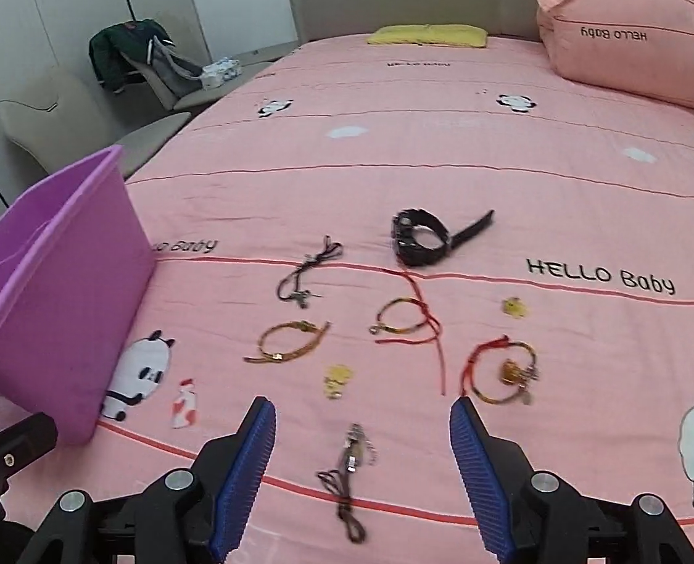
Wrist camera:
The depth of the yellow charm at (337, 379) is 32.3 cm.
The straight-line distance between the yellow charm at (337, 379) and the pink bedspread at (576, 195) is 42.8 cm.
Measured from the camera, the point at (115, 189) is 39.9 cm away.
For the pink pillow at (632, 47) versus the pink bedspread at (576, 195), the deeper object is the pink pillow.
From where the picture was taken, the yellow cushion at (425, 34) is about 125.6 cm away.
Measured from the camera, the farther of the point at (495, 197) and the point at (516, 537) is the point at (495, 197).
